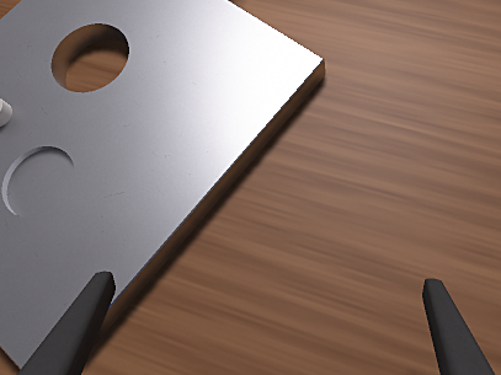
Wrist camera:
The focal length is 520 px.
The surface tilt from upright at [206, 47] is 90°.
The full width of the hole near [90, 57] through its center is 1.3 inches.
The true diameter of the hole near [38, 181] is 1.2 inches.
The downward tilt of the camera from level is 69°.
